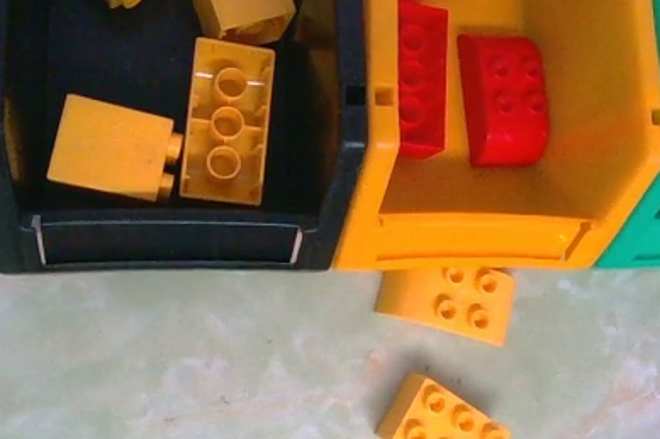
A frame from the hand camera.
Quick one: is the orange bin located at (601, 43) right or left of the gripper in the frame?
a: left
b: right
b
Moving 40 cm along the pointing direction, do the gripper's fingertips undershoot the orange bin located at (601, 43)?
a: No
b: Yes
a
